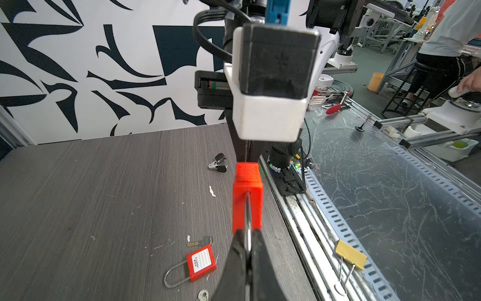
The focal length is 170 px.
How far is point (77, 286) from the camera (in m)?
0.286
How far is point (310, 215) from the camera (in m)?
0.399
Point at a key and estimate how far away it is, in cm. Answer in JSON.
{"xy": [208, 239], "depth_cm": 34.8}
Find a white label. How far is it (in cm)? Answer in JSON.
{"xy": [201, 258], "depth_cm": 30.6}
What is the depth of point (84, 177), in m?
0.445
